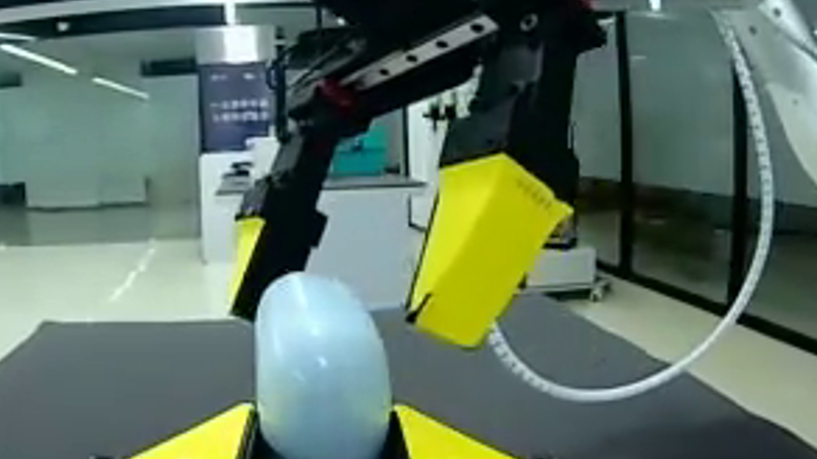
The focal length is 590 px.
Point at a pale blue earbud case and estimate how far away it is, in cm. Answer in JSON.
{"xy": [325, 407], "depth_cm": 9.8}
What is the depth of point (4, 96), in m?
4.843
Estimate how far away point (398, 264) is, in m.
2.726
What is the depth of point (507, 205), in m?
0.117
